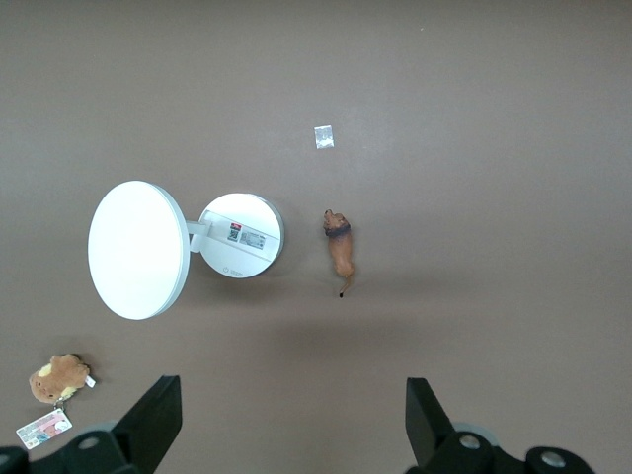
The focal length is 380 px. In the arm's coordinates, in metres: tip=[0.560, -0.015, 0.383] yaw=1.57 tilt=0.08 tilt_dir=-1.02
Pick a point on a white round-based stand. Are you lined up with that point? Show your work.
White round-based stand: pixel (242, 235)
Where the gripper would land: (330, 253)
Gap right in the picture: about -0.122 m
Gap up in the picture: about 0.023 m
Picture right, in the arm's axes = (cos(yaw), sin(yaw)) = (cos(1.57), sin(1.57)) = (0.001, 1.000)
Picture up, in the arm's axes = (-sin(yaw), cos(yaw)) = (-1.000, 0.001)
Move = gap right * picture right + gap up * picture up = -0.122 * (0.001, 1.000) + 0.023 * (-1.000, 0.001) = (-0.023, -0.122) m
Goal = tip + move = (0.560, -0.015) + (-0.023, -0.122) = (0.537, -0.137) m
Distance to move = sqrt((-0.023)^2 + (-0.122)^2) = 0.124 m
Lined up (within 0.02 m)? 0.124 >= 0.02, so no
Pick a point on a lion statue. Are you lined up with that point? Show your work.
Lion statue: pixel (341, 253)
Where the gripper would land: (330, 253)
Gap right in the picture: about 0.014 m
Gap up in the picture: about 0.001 m
Picture right, in the arm's axes = (cos(yaw), sin(yaw)) = (cos(1.57), sin(1.57)) = (0.001, 1.000)
Picture up, in the arm's axes = (-sin(yaw), cos(yaw)) = (-1.000, 0.001)
Move = gap right * picture right + gap up * picture up = 0.014 * (0.001, 1.000) + 0.001 * (-1.000, 0.001) = (-0.001, 0.014) m
Goal = tip + move = (0.560, -0.015) + (-0.001, 0.014) = (0.559, -0.001) m
Distance to move = sqrt((-0.001)^2 + 0.014^2) = 0.014 m
Lined up (within 0.02 m)? 0.014 < 0.02, so yes
